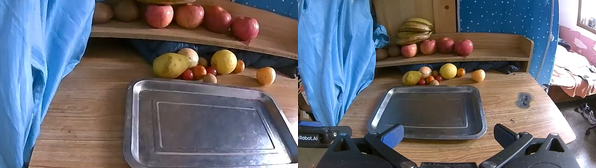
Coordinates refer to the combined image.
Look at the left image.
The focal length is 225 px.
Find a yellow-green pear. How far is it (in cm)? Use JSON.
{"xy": [170, 64], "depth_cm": 41.9}
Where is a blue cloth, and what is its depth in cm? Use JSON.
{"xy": [5, 29], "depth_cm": 21.3}
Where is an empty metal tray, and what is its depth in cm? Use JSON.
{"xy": [216, 126], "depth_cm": 37.2}
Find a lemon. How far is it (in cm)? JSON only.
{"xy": [224, 62], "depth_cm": 45.8}
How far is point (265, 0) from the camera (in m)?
0.500
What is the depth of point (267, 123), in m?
0.393
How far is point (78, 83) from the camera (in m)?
0.408
